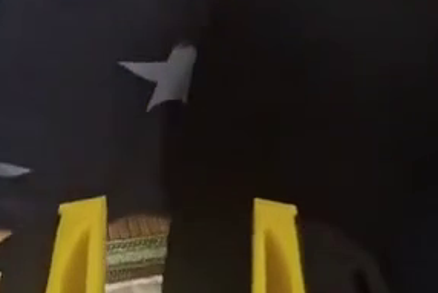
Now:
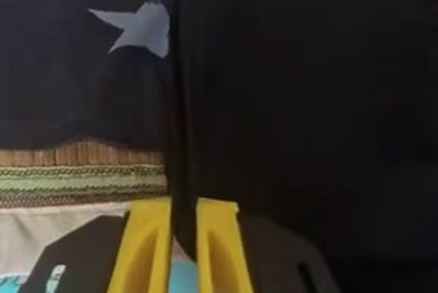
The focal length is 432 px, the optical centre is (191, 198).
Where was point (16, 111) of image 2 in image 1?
[63, 187]
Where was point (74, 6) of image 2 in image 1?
[103, 60]
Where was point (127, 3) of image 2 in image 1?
[157, 50]
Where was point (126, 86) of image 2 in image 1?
[169, 148]
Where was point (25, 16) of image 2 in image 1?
[56, 78]
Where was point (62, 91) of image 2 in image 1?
[105, 159]
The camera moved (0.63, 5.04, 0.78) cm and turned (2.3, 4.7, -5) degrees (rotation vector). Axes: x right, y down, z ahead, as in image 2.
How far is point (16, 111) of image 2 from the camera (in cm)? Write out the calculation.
Same point in image 1: (63, 187)
Lens distortion: too large to triangulate
Estimated depth ≈ 25.7 cm
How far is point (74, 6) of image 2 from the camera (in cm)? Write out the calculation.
Same point in image 1: (103, 60)
Lens distortion: too large to triangulate
Estimated depth ≈ 31.9 cm
